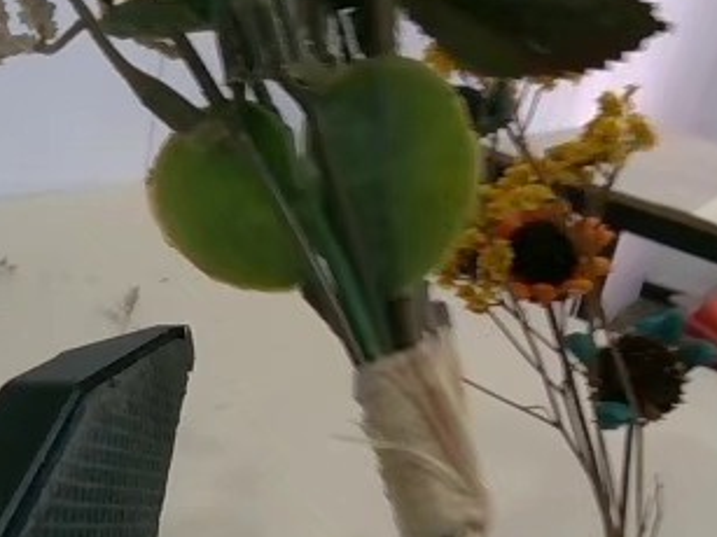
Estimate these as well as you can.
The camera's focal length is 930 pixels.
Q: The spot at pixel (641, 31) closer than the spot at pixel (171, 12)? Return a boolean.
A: False
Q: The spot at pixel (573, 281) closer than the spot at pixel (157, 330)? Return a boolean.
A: False
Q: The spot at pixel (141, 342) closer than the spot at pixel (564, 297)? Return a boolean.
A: True
